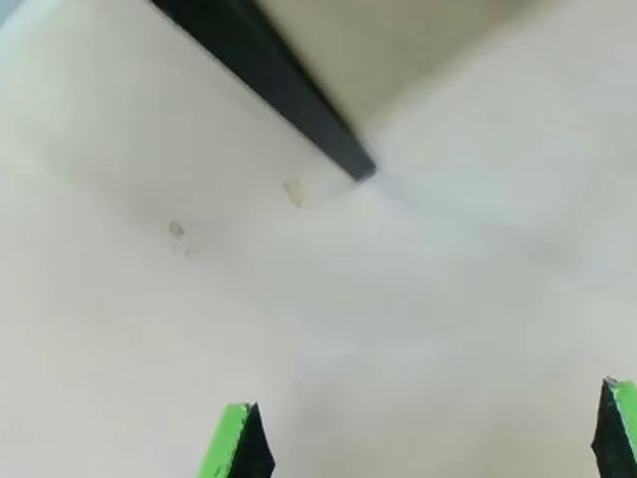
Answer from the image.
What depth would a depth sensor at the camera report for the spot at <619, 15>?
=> ~0.228 m
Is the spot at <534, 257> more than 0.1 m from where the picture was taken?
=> Yes
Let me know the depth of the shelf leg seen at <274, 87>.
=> ~0.152 m
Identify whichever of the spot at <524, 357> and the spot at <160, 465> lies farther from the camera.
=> The spot at <160, 465>
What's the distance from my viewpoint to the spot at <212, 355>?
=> ~0.264 m
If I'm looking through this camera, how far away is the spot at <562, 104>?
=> ~0.232 m
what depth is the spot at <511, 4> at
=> ~0.243 m
